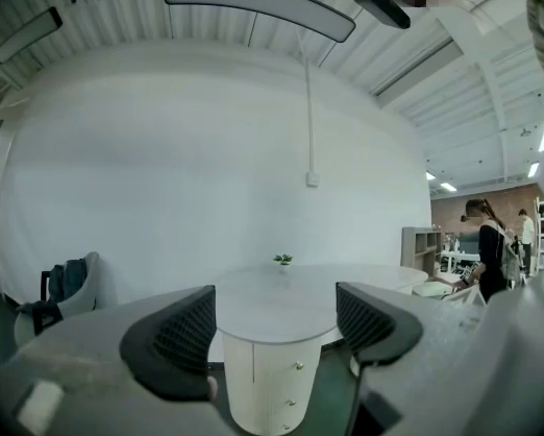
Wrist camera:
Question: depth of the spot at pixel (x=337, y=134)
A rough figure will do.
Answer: approximately 111 centimetres

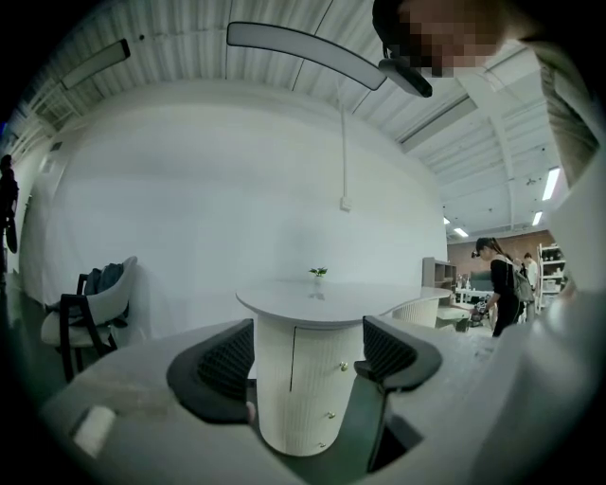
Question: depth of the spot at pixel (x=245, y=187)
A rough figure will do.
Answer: approximately 79 centimetres

